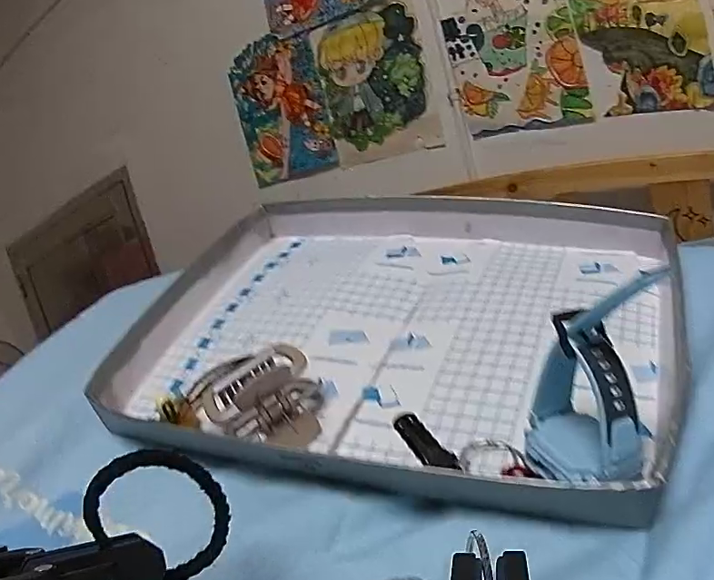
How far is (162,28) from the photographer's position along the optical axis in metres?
1.400

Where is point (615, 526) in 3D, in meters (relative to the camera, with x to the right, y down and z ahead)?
(0.104, 0.094, 0.194)

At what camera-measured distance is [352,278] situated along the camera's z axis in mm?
412

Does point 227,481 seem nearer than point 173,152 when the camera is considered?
Yes

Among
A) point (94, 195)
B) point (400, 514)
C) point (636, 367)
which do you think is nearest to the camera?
point (400, 514)

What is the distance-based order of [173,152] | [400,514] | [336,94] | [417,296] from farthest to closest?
[173,152], [336,94], [417,296], [400,514]

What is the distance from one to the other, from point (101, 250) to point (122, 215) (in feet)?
0.615

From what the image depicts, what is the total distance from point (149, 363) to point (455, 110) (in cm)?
93.6

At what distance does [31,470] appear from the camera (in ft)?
1.053

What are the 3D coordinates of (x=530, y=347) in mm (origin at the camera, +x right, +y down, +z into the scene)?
(99, 32, 308)

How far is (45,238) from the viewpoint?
75.59 inches

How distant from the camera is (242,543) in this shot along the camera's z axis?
0.241m

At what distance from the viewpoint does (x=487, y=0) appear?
103.8 centimetres

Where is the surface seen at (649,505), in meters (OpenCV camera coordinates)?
(0.113, 0.081, 0.183)

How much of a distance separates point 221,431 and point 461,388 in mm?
134

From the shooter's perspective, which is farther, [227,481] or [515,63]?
[515,63]

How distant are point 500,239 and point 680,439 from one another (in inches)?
9.28

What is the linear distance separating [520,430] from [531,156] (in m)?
0.953

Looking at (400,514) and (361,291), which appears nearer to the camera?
(400,514)

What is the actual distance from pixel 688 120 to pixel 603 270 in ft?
2.651

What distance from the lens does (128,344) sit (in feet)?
1.257

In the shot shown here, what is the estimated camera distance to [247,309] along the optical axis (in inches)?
16.20

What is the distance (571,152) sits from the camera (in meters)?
1.062
